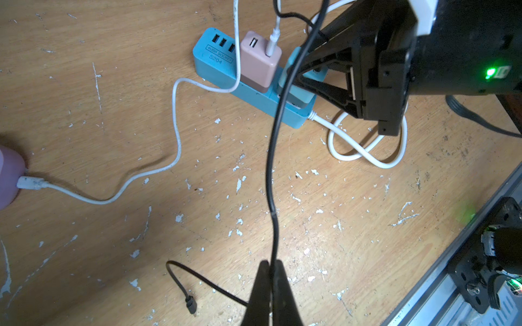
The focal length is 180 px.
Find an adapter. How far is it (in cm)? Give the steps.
Pixel: (258, 65)
Edges: (240, 53), (275, 70)
Size in pixels = sqrt((275 - 240)^2 + (70 - 53)^2) = 39 px
Physical size ≈ 3.8 cm
Distance from the camera = focal length * physical size / size in pixels = 180 * 3.8 / 39 = 17.5 cm
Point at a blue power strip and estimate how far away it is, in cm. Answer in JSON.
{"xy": [214, 55], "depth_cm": 21.5}
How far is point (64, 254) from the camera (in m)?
0.17
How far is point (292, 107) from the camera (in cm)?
22.7
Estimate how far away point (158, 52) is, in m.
0.23
